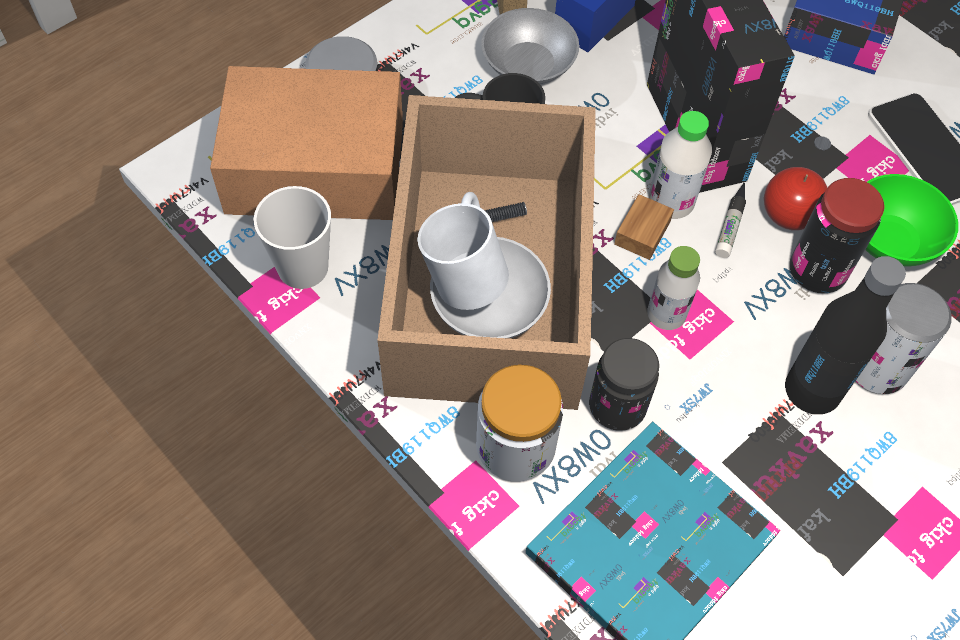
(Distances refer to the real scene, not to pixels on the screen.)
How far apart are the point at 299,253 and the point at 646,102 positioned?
0.484 meters

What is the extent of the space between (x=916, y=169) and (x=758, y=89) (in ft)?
0.912

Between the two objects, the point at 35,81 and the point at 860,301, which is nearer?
the point at 860,301

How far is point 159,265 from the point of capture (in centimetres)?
221.6

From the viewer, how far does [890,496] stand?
112.1 centimetres

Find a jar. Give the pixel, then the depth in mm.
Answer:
(518, 422), 1032 mm

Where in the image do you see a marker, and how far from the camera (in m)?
(731, 224), 1.258 m

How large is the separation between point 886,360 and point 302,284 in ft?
1.990

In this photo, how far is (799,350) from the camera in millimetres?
1200

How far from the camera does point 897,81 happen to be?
1.390m

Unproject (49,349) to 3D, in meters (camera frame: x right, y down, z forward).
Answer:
(-0.809, 0.055, 2.119)

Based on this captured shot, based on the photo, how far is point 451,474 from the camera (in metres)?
1.122

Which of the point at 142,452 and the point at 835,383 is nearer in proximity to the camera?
the point at 835,383

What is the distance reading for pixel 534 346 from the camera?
105.9 centimetres

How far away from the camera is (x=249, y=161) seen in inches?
47.24

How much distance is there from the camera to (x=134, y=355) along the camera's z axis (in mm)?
2117

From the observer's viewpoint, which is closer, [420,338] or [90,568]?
[420,338]

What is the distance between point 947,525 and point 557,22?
730 millimetres

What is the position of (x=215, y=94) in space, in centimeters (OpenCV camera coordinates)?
(-57.1, -48.6, 243.4)
